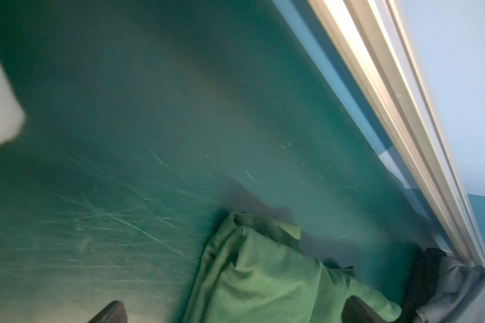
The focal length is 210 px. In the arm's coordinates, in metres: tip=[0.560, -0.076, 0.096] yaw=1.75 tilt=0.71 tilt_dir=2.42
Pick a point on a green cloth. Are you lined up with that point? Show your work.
Green cloth: at (268, 299)
Going straight down, the gripper lands at: (170, 243)
Gap right in the image ≈ 0.068 m
Gap up in the image ≈ -0.046 m
Image right, in the arm's axes = (cos(yaw), sin(yaw)) = (cos(1.75), sin(1.75)) = (-0.178, 0.984)
Image up, in the arm's axes = (-sin(yaw), cos(yaw)) = (-0.984, -0.178)
Move = gap right × image right + gap up × image up = 0.068 × (-0.178, 0.984) + (-0.046) × (-0.984, -0.178) = (0.033, 0.075) m
Goal = tip + move = (0.560, -0.076) + (0.033, 0.075) = (0.593, -0.001) m
Length of the move = √(0.033² + 0.075²) = 0.082 m
Lined up (within 0.02 m)? 0.082 ≥ 0.02, so no
